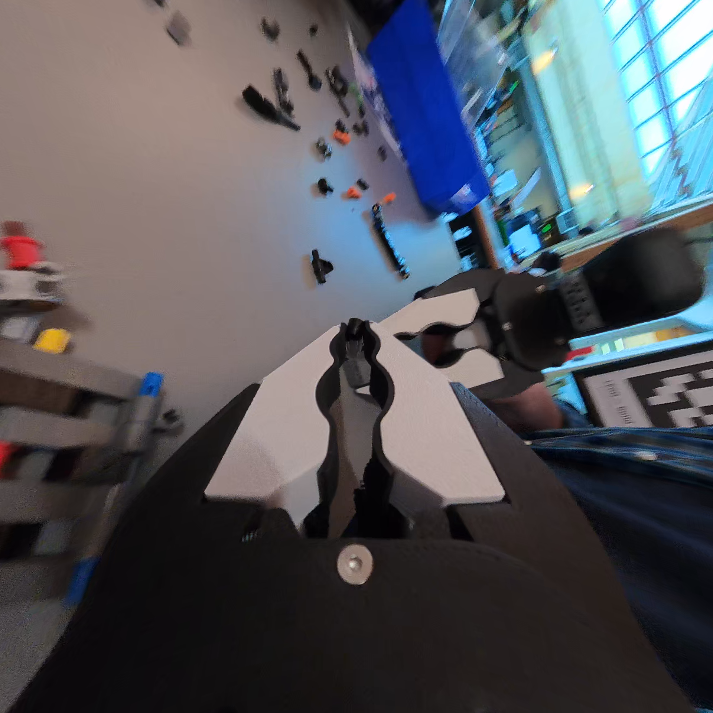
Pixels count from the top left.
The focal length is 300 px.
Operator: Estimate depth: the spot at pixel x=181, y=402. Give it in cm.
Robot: It's about 11.3 cm away.
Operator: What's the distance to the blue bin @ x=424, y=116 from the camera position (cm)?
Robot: That's 48.2 cm.
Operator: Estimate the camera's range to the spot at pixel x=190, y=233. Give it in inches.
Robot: That's 5.3 in.
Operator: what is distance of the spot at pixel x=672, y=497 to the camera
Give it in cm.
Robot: Close to 18.5 cm.
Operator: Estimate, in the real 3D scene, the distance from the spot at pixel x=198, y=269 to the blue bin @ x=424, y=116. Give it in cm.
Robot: Roughly 52.4 cm.
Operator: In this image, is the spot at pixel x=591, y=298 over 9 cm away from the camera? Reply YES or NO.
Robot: YES
